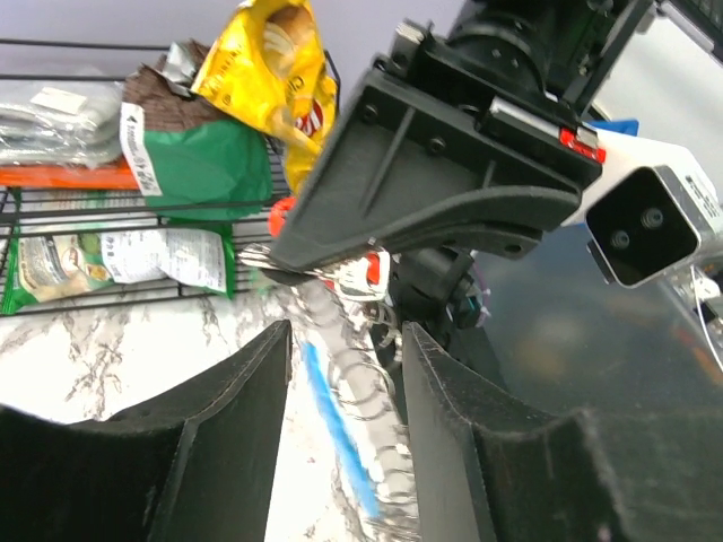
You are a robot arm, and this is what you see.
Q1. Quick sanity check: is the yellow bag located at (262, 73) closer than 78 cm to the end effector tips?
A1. yes

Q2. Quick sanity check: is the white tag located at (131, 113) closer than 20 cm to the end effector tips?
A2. no

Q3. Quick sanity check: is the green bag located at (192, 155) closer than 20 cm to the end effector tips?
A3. no

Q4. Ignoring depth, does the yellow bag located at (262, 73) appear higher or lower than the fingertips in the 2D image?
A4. higher

